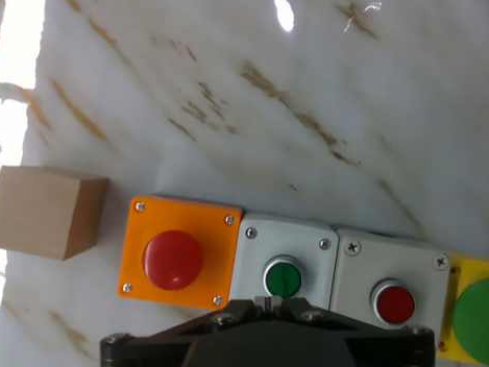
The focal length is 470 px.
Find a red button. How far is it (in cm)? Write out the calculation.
Location: (172, 253)
Endpoints: (151, 281), (194, 239)
Apparent size = sqrt((194 - 151)**2 + (281 - 239)**2) = 60 px
Real size ~ 3.8 cm
Distance from the camera = focal length * real size / apparent size = 470 * 3.8 / 60 = 29.8 cm
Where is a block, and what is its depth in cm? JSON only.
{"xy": [49, 199], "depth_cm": 33.7}
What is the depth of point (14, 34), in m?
0.392
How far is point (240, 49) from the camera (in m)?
0.395
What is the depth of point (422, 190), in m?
0.399
